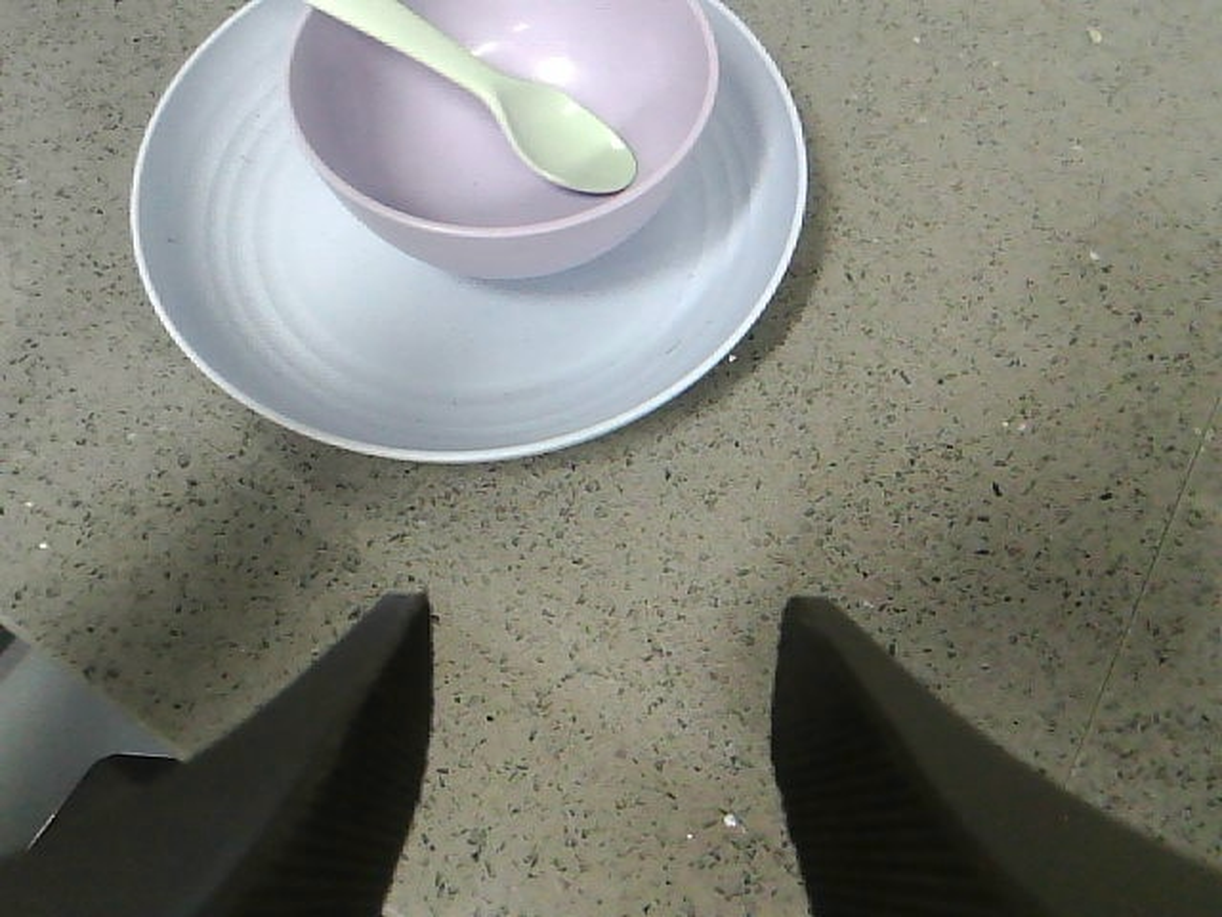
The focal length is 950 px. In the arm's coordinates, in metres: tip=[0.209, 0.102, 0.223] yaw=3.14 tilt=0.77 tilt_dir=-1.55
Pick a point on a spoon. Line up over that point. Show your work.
Spoon: at (558, 134)
Spot straight below the gripper: (608, 754)
Gap right in the image ≈ -0.020 m
Gap up in the image ≈ 0.208 m
Image right, in the arm's axes = (cos(yaw), sin(yaw)) = (cos(3.14), sin(3.14)) = (-1.000, 0.002)
Image up, in the arm's axes = (-sin(yaw), cos(yaw)) = (-0.002, -1.000)
Move = gap right × image right + gap up × image up = -0.020 × (-1.000, 0.002) + 0.208 × (-0.002, -1.000) = (0.020, -0.208) m
New position = tip + move = (0.209, 0.102) + (0.020, -0.208) = (0.229, -0.106) m
Distance to move = √(0.020² + (-0.208)²) = 0.209 m
Already lined up (within 0.02 m)? 0.209 ≥ 0.02, so no
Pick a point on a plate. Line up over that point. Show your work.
Plate: at (375, 352)
Spot straight below the gripper: (608, 754)
Gap right in the image ≈ -0.076 m
Gap up in the image ≈ 0.120 m
Image right, in the arm's axes = (cos(yaw), sin(yaw)) = (cos(3.14), sin(3.14)) = (-1.000, 0.002)
Image up, in the arm's axes = (-sin(yaw), cos(yaw)) = (-0.002, -1.000)
Move = gap right × image right + gap up × image up = -0.076 × (-1.000, 0.002) + 0.120 × (-0.002, -1.000) = (0.076, -0.120) m
New position = tip + move = (0.209, 0.102) + (0.076, -0.120) = (0.285, -0.018) m
Distance to move = √(0.076² + (-0.120)²) = 0.142 m
Already lined up (within 0.02 m)? 0.142 ≥ 0.02, so no
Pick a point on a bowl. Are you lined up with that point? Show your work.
Bowl: at (405, 148)
Spot straight below the gripper: (608, 754)
Gap right in the image ≈ -0.072 m
Gap up in the image ≈ 0.198 m
Image right, in the arm's axes = (cos(yaw), sin(yaw)) = (cos(3.14), sin(3.14)) = (-1.000, 0.002)
Image up, in the arm's axes = (-sin(yaw), cos(yaw)) = (-0.002, -1.000)
Move = gap right × image right + gap up × image up = -0.072 × (-1.000, 0.002) + 0.198 × (-0.002, -1.000) = (0.072, -0.198) m
New position = tip + move = (0.209, 0.102) + (0.072, -0.198) = (0.281, -0.096) m
Distance to move = √(0.072² + (-0.198)²) = 0.211 m
Lined up (within 0.02 m)? 0.211 ≥ 0.02, so no
